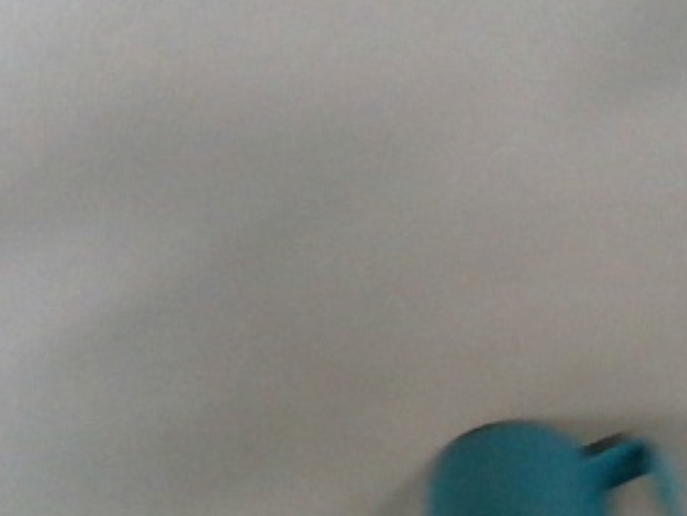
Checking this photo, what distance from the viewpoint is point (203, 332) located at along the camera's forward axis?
403 millimetres

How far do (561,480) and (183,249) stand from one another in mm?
174

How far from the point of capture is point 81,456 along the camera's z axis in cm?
43.9

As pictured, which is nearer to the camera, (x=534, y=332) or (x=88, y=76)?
(x=88, y=76)

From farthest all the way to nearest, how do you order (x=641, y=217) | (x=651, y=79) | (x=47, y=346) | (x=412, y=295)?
(x=47, y=346) > (x=412, y=295) > (x=641, y=217) > (x=651, y=79)

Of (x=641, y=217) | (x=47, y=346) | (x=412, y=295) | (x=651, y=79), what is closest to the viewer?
(x=651, y=79)

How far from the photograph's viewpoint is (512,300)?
38.3 cm

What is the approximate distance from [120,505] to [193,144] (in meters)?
0.187

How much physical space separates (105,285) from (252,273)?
2.55 inches

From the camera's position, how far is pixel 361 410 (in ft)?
1.350

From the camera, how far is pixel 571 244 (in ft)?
1.213

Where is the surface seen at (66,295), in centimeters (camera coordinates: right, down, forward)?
(-12.0, 1.6, 40.4)

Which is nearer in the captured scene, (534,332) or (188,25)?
(188,25)

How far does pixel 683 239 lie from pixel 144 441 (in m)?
0.248

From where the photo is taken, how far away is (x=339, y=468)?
16.77 inches

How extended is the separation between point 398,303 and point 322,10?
4.79 inches

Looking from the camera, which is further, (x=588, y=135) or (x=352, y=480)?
(x=352, y=480)

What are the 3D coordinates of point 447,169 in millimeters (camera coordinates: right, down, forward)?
(39, -34, 363)

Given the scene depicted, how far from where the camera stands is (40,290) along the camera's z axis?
0.405m

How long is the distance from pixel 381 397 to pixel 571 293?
3.61 inches

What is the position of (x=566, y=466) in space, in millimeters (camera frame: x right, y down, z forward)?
(86, 81, 374)

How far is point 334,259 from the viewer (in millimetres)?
382

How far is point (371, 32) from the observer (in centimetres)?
34.4
